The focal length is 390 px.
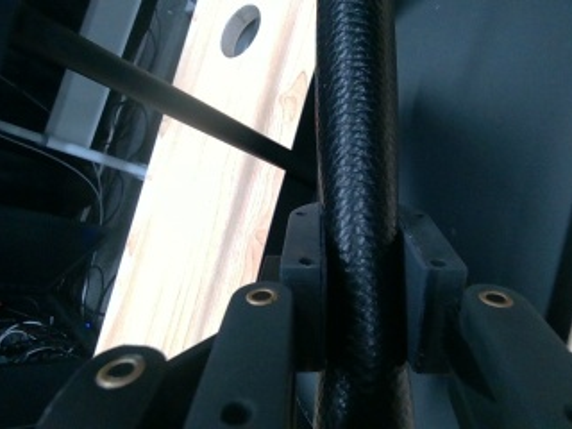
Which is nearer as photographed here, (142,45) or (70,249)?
(70,249)

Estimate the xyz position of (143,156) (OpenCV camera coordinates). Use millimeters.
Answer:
(-544, -224, 1545)

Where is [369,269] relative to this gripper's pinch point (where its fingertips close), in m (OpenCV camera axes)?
(0.000, 0.005, -0.023)

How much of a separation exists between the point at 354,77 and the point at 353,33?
1.2 centimetres

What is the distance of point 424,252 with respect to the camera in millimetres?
81

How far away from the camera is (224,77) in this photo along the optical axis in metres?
0.35

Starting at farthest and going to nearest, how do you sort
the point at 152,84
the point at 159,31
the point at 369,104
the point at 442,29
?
1. the point at 159,31
2. the point at 442,29
3. the point at 152,84
4. the point at 369,104

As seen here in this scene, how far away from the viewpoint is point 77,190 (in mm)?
1684

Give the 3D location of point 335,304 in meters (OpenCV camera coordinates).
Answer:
(0.012, 0.021, 0.090)

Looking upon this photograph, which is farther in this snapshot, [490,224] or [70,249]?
[70,249]

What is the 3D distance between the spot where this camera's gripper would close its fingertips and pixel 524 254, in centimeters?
10.6

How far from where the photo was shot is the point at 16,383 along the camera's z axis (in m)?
1.20

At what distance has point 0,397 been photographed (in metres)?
1.17

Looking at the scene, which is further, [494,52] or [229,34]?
[229,34]

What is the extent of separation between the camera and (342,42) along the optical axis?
0.321 ft

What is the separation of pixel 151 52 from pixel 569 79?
1712 mm

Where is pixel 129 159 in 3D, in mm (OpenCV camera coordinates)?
(-617, -216, 1593)

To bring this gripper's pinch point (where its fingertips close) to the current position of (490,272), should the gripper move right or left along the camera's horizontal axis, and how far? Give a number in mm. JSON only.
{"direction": "right", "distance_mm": 78}

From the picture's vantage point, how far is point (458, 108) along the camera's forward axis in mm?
201

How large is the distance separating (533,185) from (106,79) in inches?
7.15

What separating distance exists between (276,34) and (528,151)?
0.22m

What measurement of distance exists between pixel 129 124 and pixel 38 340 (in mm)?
885

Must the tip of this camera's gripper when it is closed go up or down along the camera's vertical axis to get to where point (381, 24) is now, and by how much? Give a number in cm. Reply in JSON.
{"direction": "up", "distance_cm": 5.8}

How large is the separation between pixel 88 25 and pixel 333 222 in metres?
1.48

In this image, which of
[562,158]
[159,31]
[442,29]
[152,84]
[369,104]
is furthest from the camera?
[159,31]

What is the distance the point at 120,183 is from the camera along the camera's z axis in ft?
5.25

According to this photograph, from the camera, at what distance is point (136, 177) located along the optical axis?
1524mm
